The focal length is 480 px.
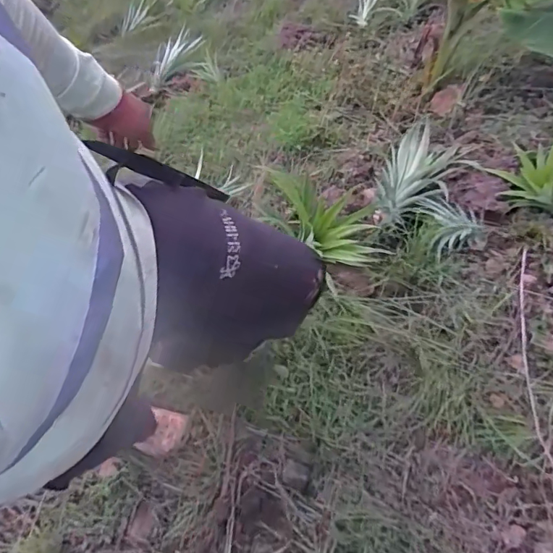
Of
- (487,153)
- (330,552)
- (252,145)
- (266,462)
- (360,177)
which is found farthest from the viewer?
(252,145)

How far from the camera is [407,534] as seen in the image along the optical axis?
97.7 centimetres

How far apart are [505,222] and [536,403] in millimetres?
433

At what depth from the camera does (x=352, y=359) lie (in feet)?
3.941

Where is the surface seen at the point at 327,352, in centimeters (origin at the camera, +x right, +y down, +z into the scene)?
(12.0, 17.8, 122.4)

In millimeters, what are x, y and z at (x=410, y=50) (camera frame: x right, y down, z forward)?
(497, -851, 1722)

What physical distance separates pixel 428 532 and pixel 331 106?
1.321 metres

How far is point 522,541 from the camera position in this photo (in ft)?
3.110

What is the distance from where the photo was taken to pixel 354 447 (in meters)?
1.086

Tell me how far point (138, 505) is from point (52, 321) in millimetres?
1019

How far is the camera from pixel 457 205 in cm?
125.8

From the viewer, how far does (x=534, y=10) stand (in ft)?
4.185

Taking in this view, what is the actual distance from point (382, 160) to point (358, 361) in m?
0.670

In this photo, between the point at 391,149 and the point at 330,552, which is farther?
the point at 391,149

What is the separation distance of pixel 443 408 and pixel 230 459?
47.2 cm

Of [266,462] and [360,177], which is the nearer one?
[266,462]

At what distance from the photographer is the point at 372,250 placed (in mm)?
1274

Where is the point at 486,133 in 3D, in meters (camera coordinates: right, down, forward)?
(0.610, -0.426, 1.402)

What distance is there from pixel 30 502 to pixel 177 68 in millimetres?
1896

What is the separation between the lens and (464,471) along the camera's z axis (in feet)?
3.442

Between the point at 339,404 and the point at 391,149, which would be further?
the point at 391,149

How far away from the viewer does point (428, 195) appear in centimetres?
129.0

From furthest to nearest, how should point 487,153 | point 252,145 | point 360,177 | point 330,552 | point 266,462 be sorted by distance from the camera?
point 252,145, point 360,177, point 487,153, point 266,462, point 330,552
